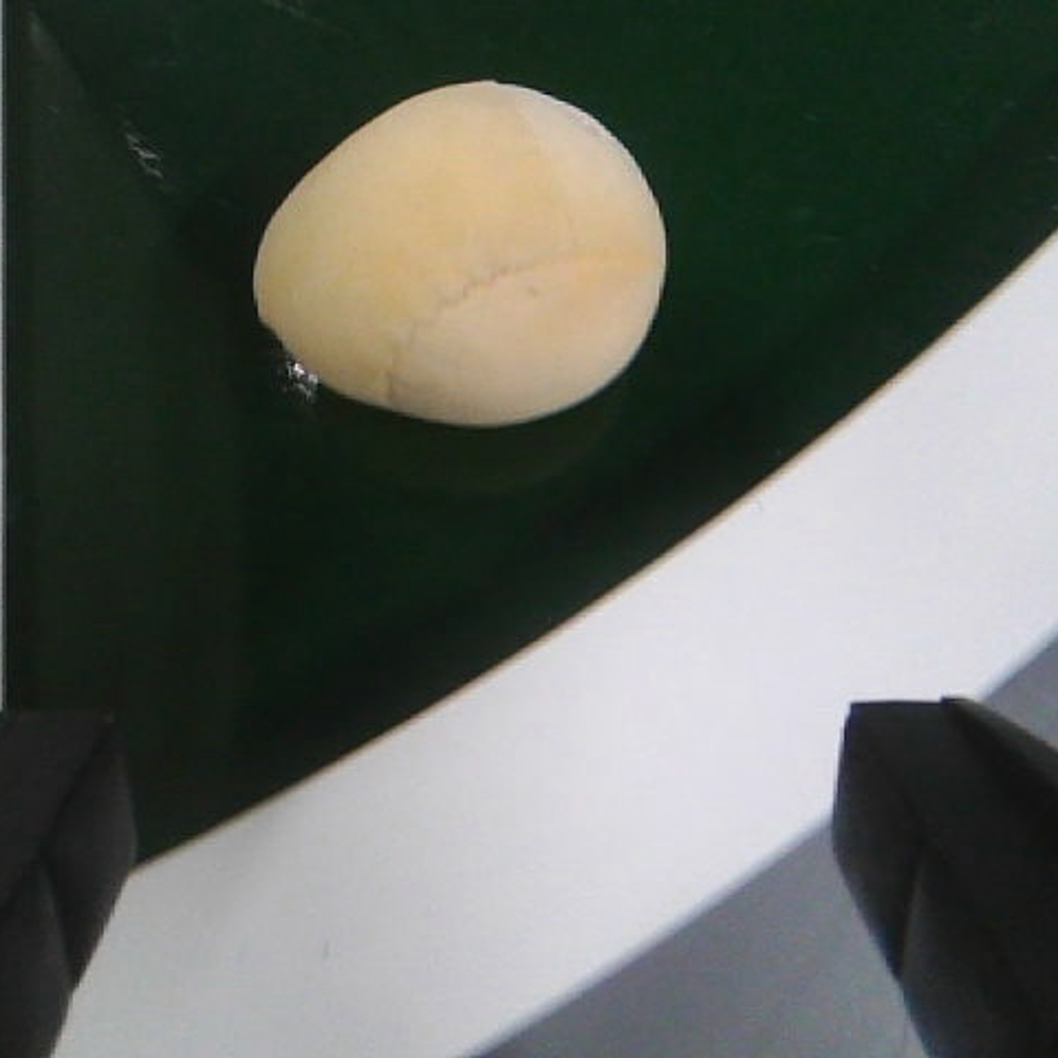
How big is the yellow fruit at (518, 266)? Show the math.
Physical size ≈ 9.1 cm
Edge pixels: (282, 203), (657, 303)
Apparent size = √((657 − 282)² + (303 − 203)²) = 388 px
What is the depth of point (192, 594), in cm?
26.6
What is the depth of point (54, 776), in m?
0.092
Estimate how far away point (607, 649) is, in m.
0.254
